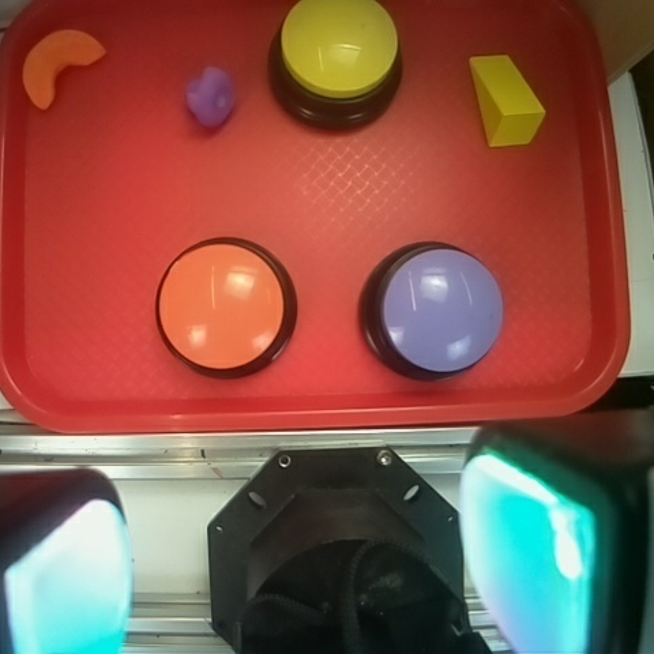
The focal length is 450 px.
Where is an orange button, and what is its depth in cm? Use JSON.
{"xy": [224, 304], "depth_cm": 24.9}
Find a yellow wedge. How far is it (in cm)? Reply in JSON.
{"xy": [508, 100], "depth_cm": 27.2}
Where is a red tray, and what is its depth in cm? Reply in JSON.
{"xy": [101, 271], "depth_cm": 28.1}
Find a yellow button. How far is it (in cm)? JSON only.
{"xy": [339, 53], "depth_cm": 25.3}
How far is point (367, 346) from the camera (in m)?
0.283
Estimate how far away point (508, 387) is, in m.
0.285
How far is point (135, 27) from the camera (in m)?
0.289
